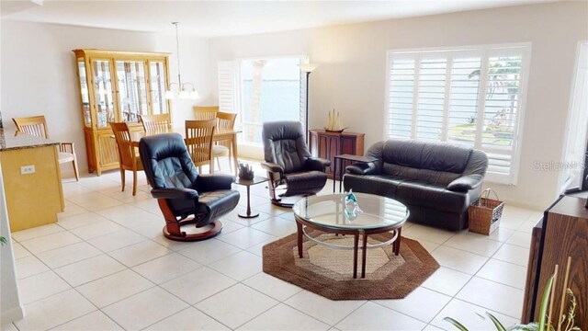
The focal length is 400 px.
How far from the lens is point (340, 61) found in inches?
250

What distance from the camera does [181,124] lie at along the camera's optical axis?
8031mm

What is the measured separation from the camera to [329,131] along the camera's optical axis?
249 inches

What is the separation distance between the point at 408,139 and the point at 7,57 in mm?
5849

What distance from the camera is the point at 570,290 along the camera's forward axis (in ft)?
5.07

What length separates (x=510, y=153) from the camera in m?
4.96

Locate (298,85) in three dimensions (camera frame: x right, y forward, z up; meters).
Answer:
(0.08, 7.25, 1.44)

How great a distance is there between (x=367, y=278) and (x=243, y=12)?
11.7 ft

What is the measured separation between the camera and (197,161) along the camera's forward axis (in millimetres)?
5762

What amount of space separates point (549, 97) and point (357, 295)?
3451 millimetres

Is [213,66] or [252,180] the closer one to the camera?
[252,180]

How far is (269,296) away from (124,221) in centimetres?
240

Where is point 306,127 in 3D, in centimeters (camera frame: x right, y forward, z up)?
(21, 688, 66)

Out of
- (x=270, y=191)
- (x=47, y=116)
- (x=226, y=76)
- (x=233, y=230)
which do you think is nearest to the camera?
(x=233, y=230)

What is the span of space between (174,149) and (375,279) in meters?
2.52

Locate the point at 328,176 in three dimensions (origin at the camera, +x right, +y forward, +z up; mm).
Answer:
(565, 6551, -173)

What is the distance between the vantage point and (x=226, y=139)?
21.4 ft

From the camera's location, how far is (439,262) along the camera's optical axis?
352cm

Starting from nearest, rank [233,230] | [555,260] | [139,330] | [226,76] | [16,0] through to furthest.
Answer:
1. [555,260]
2. [139,330]
3. [16,0]
4. [233,230]
5. [226,76]

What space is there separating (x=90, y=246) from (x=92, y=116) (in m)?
3.27

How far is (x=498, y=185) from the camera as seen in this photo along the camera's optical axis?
203 inches

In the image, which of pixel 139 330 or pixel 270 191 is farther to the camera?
pixel 270 191

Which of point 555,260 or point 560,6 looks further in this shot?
point 560,6
